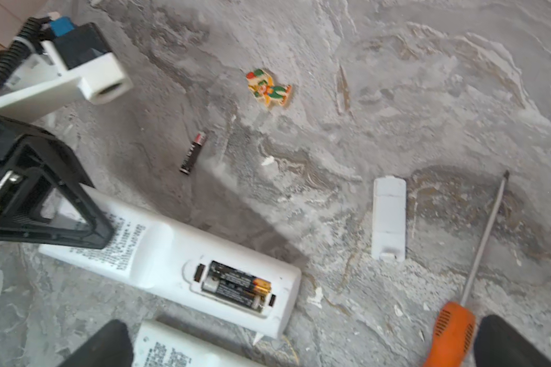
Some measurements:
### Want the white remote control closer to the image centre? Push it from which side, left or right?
left

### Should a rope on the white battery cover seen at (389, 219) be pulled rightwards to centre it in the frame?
no

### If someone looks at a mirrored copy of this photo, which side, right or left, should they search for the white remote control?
right

